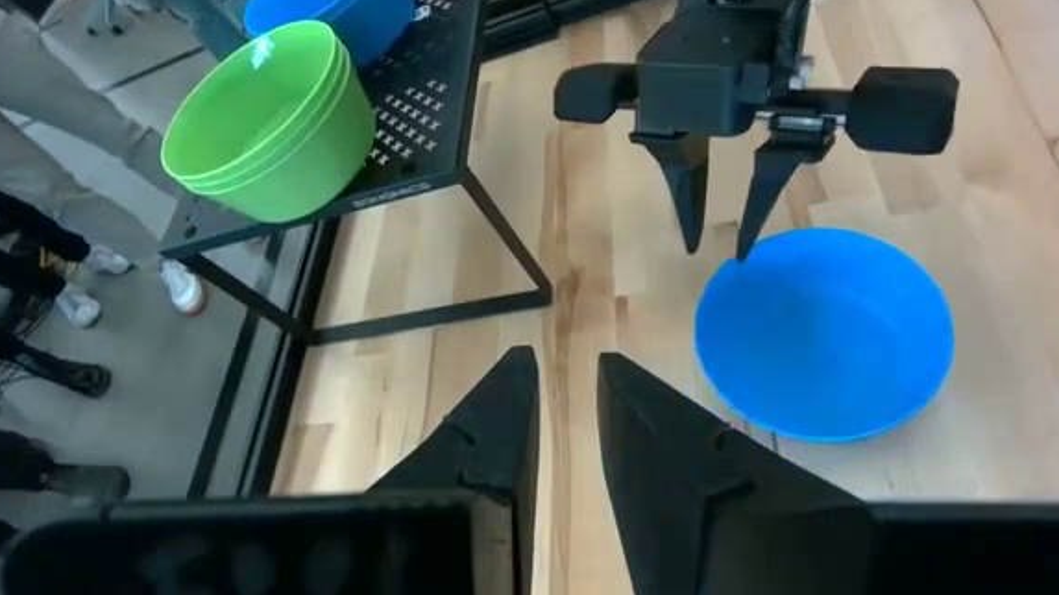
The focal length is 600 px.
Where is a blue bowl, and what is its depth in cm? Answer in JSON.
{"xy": [827, 337], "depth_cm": 33.4}
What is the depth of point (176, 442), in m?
1.75
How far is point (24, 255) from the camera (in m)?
2.39
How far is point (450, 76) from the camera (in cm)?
36.5
